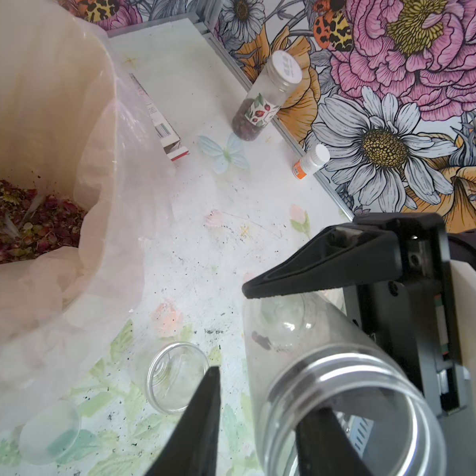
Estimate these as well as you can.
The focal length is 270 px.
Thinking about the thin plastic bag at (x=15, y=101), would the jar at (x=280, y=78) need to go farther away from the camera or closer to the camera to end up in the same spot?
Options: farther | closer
closer
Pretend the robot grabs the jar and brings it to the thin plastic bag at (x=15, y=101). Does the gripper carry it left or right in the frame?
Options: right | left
left
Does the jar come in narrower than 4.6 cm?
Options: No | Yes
No
